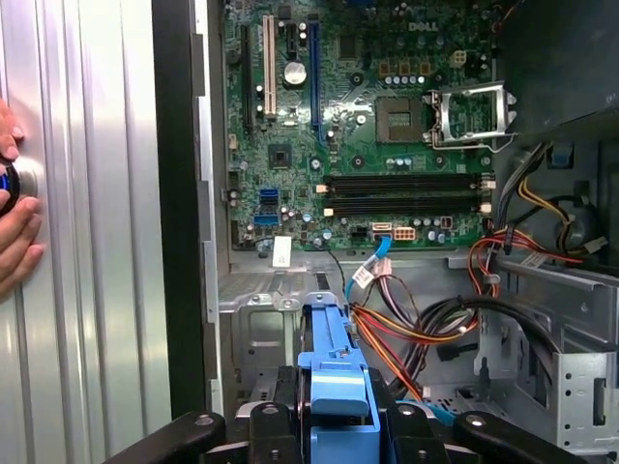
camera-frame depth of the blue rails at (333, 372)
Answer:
0.127 m
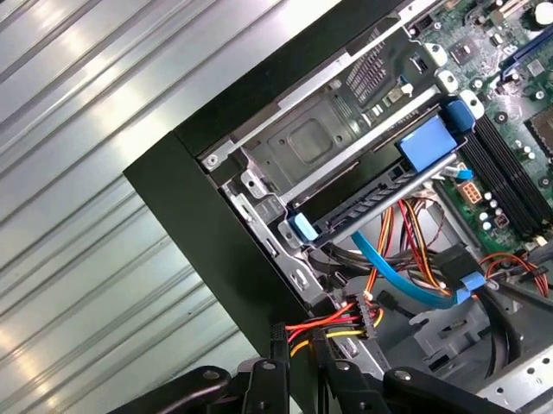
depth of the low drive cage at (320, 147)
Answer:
0.341 m
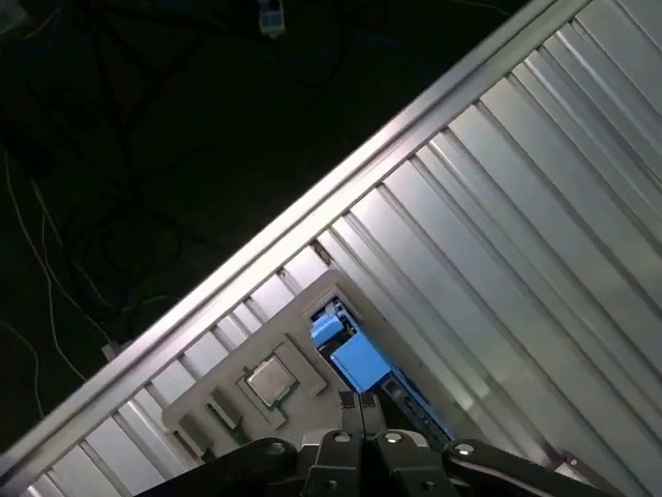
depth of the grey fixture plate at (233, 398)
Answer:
0.357 m
